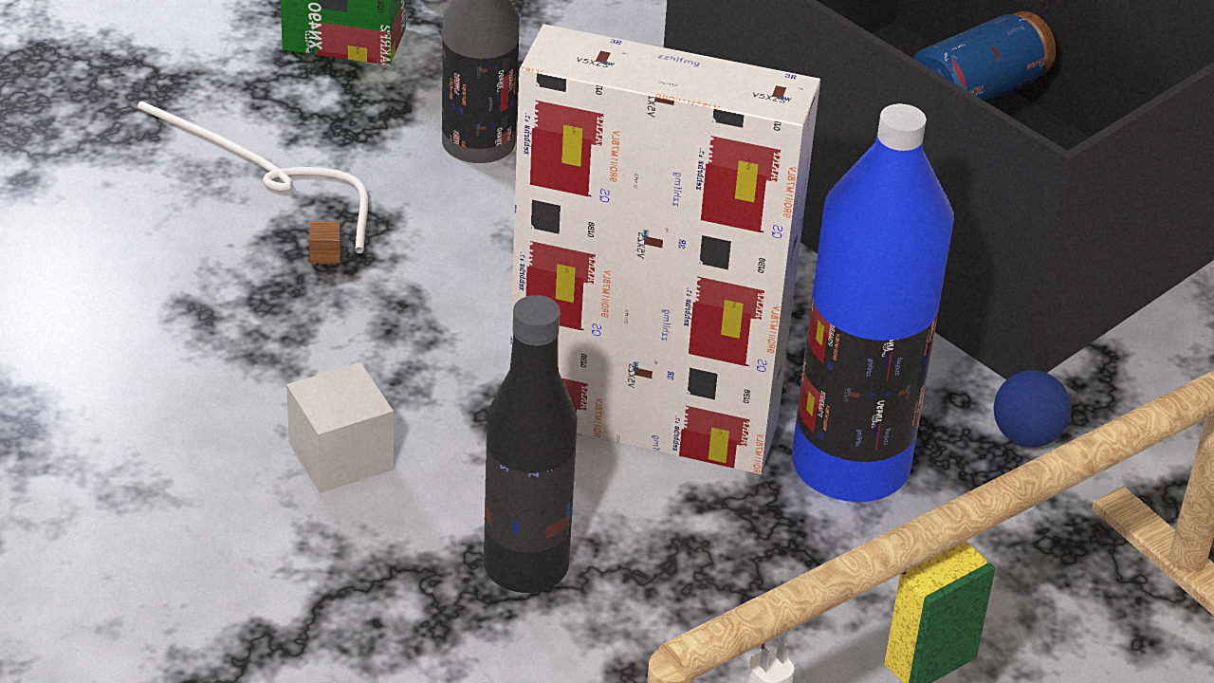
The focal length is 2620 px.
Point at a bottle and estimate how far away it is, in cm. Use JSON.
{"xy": [873, 317], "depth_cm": 178.0}
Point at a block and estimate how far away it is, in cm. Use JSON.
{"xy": [340, 427], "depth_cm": 184.3}
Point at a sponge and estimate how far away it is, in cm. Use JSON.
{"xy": [939, 615], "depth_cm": 162.3}
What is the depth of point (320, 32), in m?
2.264
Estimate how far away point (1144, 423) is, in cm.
168.5
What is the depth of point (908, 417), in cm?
185.6
